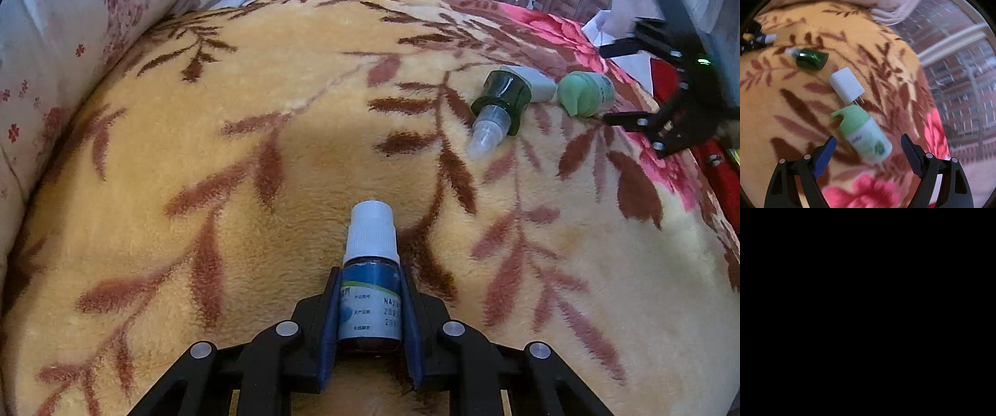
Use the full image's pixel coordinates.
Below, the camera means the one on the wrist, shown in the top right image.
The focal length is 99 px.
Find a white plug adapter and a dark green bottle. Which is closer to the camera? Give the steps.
White plug adapter: pixel (846, 87), depth ≈ 13.8 cm
Dark green bottle: pixel (812, 60), depth ≈ 11.1 cm
Compare the depths: 11.1 < 13.8
Closer to the camera: dark green bottle
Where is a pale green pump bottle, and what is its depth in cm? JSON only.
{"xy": [864, 131], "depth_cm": 11.3}
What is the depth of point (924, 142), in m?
0.235
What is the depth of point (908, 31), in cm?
31.9
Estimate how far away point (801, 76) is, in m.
0.120
